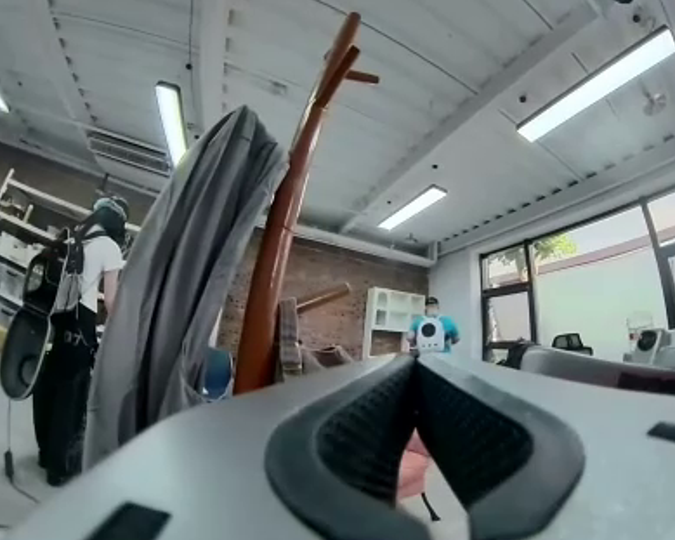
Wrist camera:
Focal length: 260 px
In the actual world, the coat located at (183, 259) is how far from point (278, 16)? Around 1.94 m, point to point.
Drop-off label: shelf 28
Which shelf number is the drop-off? The drop-off is shelf 28.
Point (394, 292) — depth? Roughly 4.33 m.
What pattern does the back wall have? The back wall has a brick pattern.
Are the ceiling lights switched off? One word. No
Depth reading at the coat located at (183, 259)? The depth is 0.24 m.
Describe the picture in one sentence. Seen past a dark gripper, a room holds a wooden stand with grey fabric hanging by it, two people wearing gear on their backs, shelves and large windows.
If I'm looking through this camera, how far away is the rack located at (281, 216)? It's 0.29 m away.
